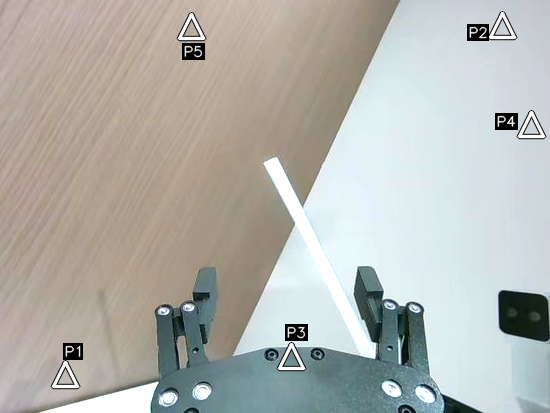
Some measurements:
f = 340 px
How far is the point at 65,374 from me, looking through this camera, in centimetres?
38.7

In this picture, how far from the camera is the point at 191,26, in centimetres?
35.3

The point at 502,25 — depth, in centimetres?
57.1

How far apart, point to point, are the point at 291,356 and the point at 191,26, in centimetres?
35.0

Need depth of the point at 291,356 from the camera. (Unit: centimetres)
12.0

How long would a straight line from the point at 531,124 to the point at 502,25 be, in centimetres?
18.8

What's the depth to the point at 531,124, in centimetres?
52.1

